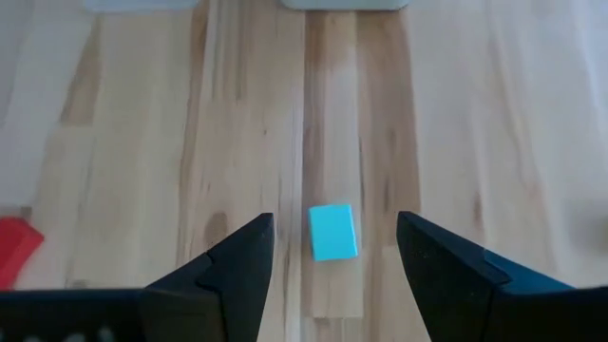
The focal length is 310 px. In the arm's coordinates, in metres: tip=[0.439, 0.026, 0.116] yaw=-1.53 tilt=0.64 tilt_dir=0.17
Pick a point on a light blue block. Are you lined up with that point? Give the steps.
Light blue block: pixel (332, 223)
Spot straight below the gripper: (340, 240)
Error right in the image ≈ -0.006 m
Error up in the image ≈ 0.011 m
Image right, in the arm's axes = (cos(yaw), sin(yaw)) = (cos(-1.53), sin(-1.53)) = (0.041, -0.999)
Image up, in the arm's axes = (-sin(yaw), cos(yaw)) = (0.999, 0.041)
Move = error right × image right + error up × image up = -0.006 × (0.041, -0.999) + 0.011 × (0.999, 0.041) = (0.011, 0.006) m
Target = tip + move = (0.439, 0.026) + (0.011, 0.006) = (0.450, 0.032) m
Distance to move = √(0.011² + 0.006²) = 0.013 m
Lined up (within 0.02 m)? 0.013 < 0.02, so yes
